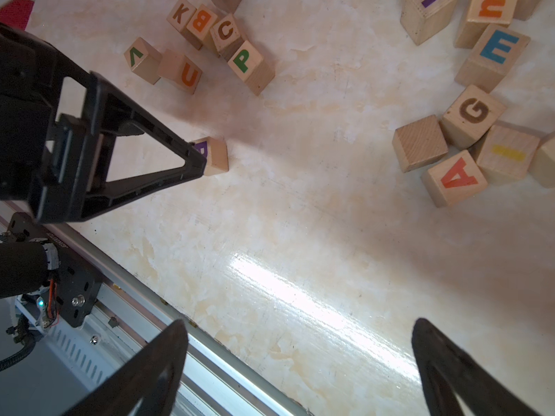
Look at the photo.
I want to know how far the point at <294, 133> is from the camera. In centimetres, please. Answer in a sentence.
I'd say 23.8 centimetres.

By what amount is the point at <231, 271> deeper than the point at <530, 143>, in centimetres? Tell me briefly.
Roughly 11.0 centimetres farther from the camera.

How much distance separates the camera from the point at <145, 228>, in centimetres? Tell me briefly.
Estimated at 30.0 centimetres.

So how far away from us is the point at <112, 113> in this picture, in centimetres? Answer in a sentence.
The depth is 13.7 centimetres.

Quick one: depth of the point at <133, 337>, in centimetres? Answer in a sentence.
I'd say 29.6 centimetres.

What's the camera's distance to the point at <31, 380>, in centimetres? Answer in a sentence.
It's about 34.5 centimetres away.

